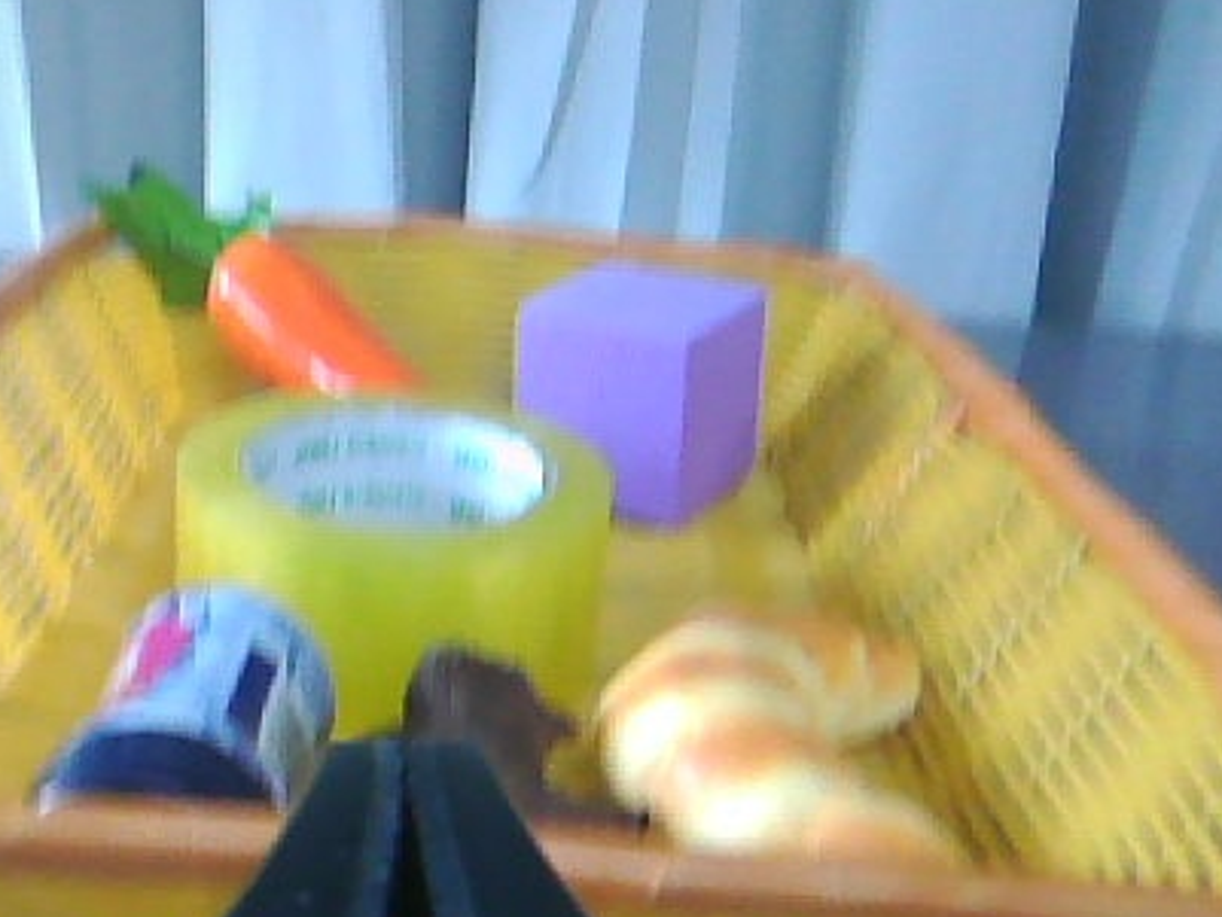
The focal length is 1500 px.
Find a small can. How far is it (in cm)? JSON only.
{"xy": [217, 705], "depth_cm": 27.1}
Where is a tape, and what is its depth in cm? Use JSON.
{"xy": [394, 537], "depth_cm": 35.0}
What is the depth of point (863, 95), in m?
0.700
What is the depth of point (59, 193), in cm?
78.8
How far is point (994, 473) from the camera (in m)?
0.383
